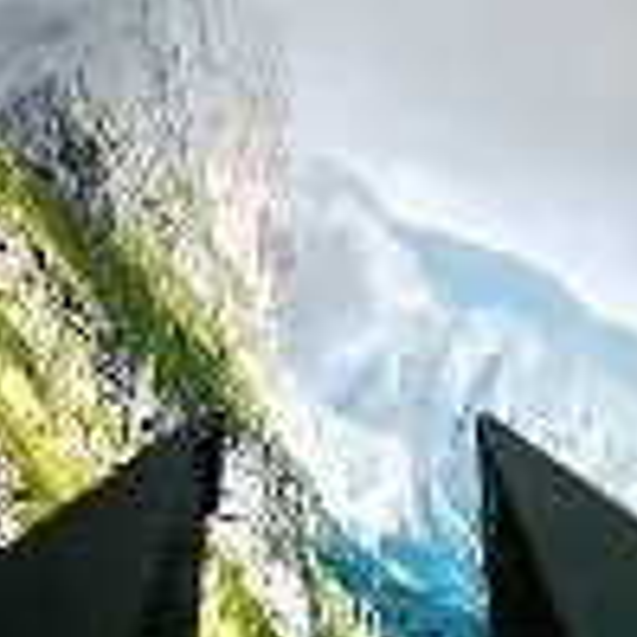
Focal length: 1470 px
- Camera-to-surface at (x=54, y=575) range? Give it in m. Round it. Number only.
= 0.12
- Please estimate how far the surface at (x=22, y=54) lies from the surface at (x=67, y=324). Give it in m. Round it. Number only.
= 0.17
- please estimate depth for the surface at (x=106, y=415)
Give it in m. Round it. Number only.
= 0.73
- distance from camera to the surface at (x=22, y=54)? Give it in m. Round it. Number only.
= 0.82
